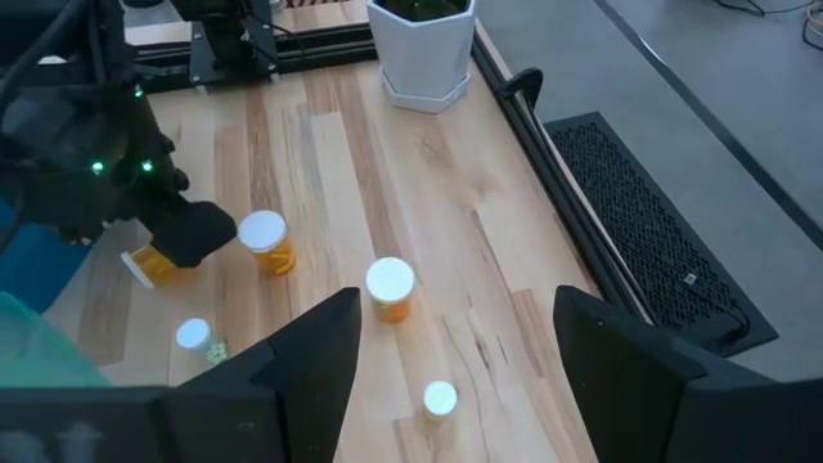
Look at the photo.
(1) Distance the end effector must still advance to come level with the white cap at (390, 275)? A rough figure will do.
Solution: 25 centimetres
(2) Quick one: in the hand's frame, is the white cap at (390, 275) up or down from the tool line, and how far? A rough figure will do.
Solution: down 12 centimetres
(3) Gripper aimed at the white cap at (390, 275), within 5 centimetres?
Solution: no
